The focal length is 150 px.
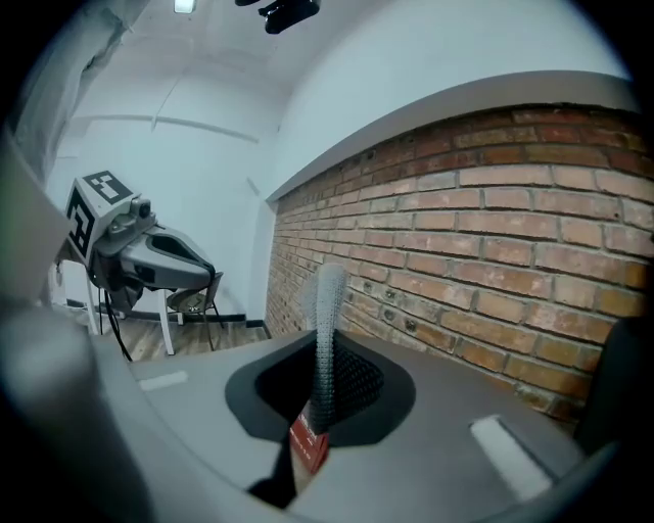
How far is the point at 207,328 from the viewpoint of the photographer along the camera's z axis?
1061 mm

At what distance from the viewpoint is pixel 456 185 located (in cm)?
31.0

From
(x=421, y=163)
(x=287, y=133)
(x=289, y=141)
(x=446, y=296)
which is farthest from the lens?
(x=287, y=133)

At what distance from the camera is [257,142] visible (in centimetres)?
144.8

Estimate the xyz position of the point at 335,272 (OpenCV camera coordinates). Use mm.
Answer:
(6, 13, 117)

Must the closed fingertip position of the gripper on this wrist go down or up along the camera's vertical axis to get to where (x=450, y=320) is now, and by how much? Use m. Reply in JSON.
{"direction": "down", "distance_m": 0.104}

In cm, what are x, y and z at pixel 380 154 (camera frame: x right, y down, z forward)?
(20.8, -39.3, 52.0)

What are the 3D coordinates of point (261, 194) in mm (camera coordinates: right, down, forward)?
(-725, -671, 1551)

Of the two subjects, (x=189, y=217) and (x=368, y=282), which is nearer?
(x=368, y=282)

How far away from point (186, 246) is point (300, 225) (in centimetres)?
90.3

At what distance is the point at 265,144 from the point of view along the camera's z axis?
1.49 meters

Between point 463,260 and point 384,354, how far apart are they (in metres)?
0.37

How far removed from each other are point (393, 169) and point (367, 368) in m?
0.58

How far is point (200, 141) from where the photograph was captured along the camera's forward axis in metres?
1.16

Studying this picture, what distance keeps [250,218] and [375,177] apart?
1.42m

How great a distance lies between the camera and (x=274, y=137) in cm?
152.3

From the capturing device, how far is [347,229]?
2.112ft

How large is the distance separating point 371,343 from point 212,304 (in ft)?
5.52

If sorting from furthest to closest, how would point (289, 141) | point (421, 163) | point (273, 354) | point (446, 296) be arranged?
point (289, 141) > point (421, 163) > point (446, 296) > point (273, 354)

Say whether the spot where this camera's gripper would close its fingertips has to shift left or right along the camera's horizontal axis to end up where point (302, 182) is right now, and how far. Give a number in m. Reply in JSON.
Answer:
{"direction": "left", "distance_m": 0.156}

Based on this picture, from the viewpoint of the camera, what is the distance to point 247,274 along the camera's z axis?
5.236ft

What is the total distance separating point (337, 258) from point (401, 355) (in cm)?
61.4

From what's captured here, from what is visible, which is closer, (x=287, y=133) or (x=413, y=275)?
(x=413, y=275)

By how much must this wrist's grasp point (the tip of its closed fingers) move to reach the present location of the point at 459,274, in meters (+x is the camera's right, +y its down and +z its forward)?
(0.320, -0.009, 0.192)

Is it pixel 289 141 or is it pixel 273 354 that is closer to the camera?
pixel 273 354

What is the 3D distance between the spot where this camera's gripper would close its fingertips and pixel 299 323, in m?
0.91

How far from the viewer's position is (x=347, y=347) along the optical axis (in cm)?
7.9
